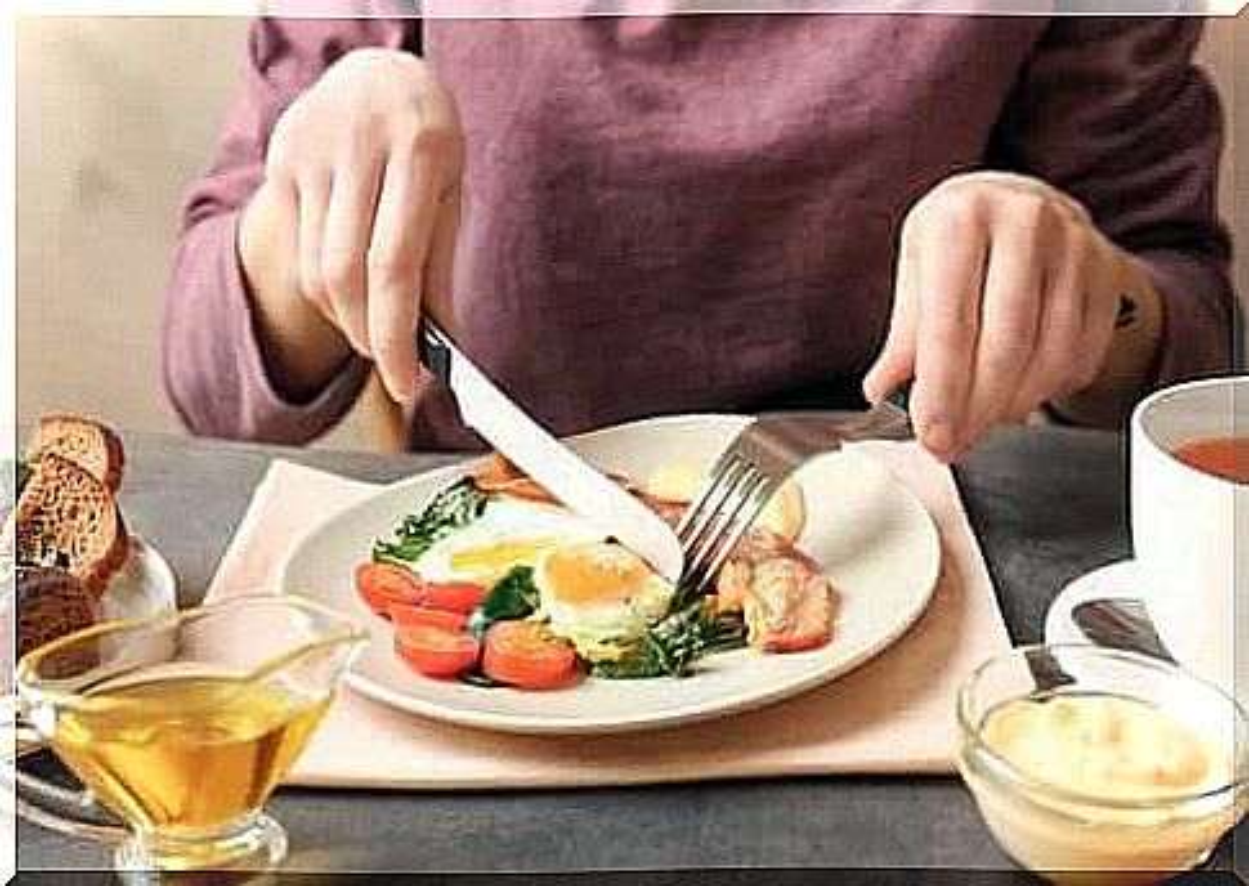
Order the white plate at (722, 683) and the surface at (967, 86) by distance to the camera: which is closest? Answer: The white plate at (722, 683)
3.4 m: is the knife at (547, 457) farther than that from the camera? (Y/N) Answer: N
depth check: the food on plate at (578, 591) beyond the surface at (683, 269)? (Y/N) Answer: N
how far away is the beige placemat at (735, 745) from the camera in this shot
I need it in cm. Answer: 135.5 cm
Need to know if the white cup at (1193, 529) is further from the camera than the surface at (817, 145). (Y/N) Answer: N
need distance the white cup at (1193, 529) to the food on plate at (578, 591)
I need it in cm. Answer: 23.3 cm
